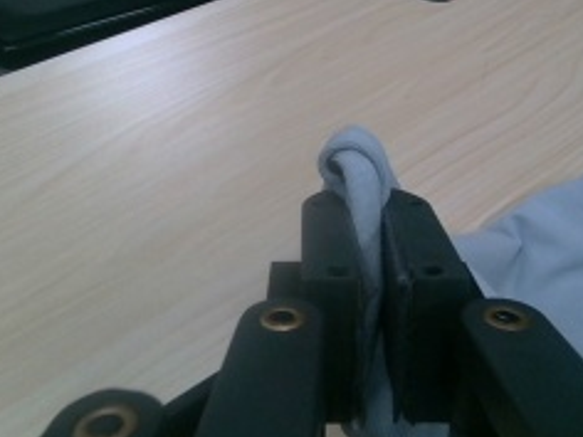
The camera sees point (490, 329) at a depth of 7 cm.
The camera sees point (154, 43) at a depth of 41 cm.
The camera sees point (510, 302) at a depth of 8 cm.
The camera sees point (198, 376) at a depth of 26 cm.
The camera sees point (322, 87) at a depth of 39 cm.
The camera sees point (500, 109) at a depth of 39 cm.
